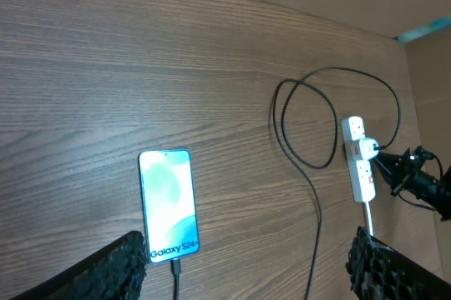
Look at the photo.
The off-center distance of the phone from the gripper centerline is 5 in to the left.
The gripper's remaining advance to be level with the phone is 10 in.
